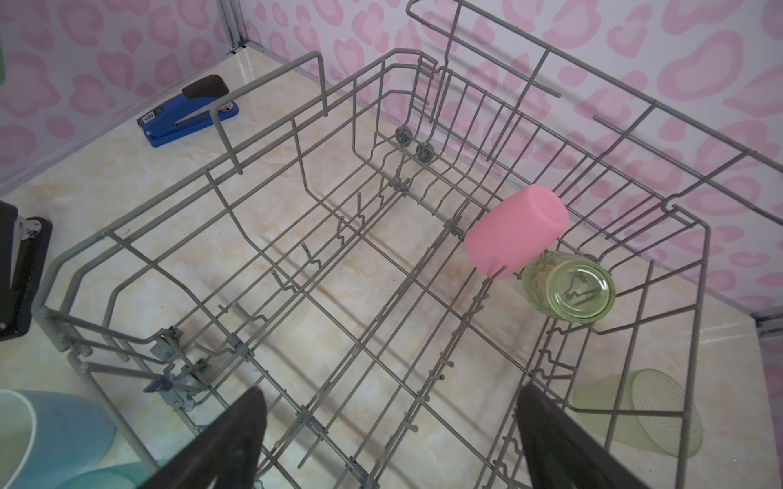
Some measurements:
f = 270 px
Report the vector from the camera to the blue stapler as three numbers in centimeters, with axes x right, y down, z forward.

(-36.7, -18.6, 44.5)

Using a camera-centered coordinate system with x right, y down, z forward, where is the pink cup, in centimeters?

(14.2, -1.2, 31.7)

